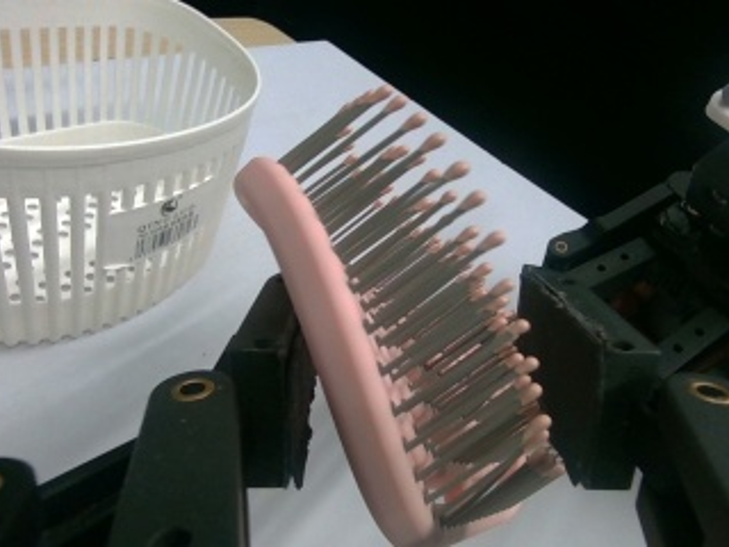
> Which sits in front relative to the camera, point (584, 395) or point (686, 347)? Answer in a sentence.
In the depth comparison of point (584, 395) and point (686, 347), the closer one is point (584, 395).
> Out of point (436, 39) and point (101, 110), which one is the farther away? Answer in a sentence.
Comparing point (101, 110) and point (436, 39), the more distant object is point (436, 39).
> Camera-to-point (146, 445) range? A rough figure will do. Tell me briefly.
Looking through the camera, point (146, 445) is about 6 centimeters away.
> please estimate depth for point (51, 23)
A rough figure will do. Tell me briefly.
The picture puts point (51, 23) at a depth of 22 centimeters.
